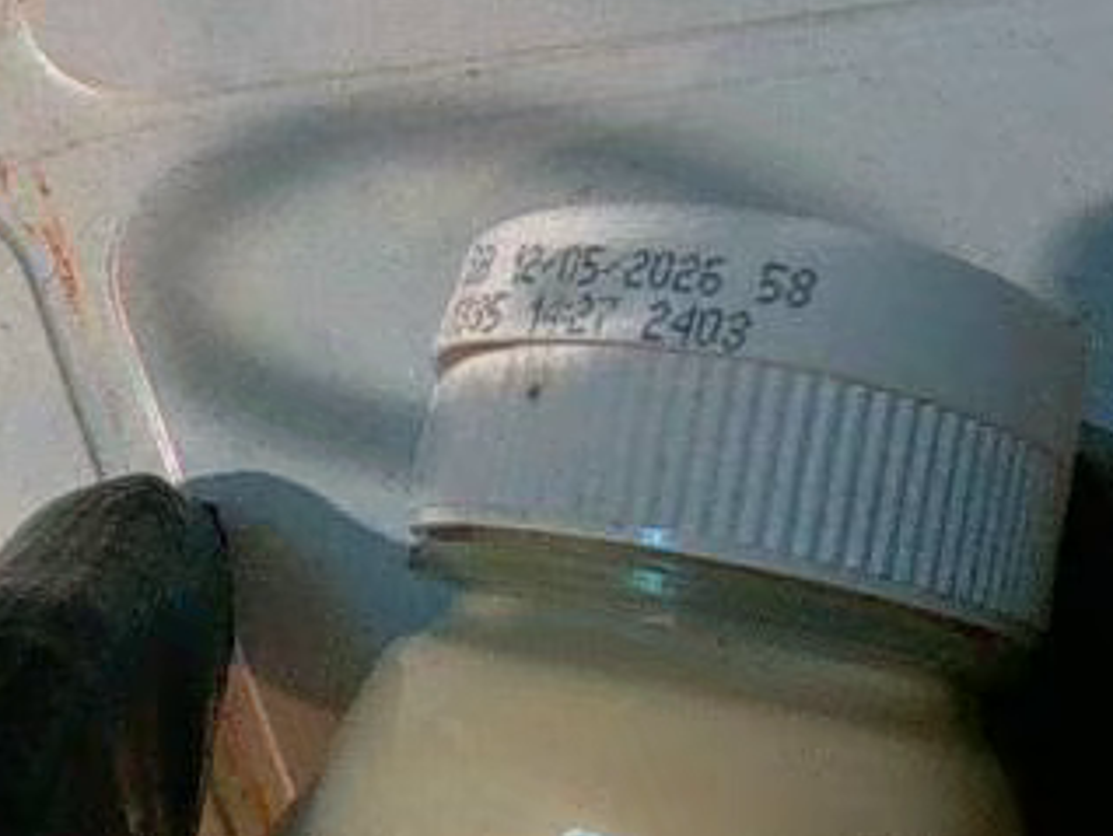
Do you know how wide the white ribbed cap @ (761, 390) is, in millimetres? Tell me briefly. The width across the white ribbed cap @ (761, 390) works out to 18 mm.
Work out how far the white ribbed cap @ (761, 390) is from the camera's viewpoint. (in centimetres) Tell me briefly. The camera is separated from the white ribbed cap @ (761, 390) by 7.2 cm.
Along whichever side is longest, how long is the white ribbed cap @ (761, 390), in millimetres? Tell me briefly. The longest side of the white ribbed cap @ (761, 390) is approximately 36 mm.
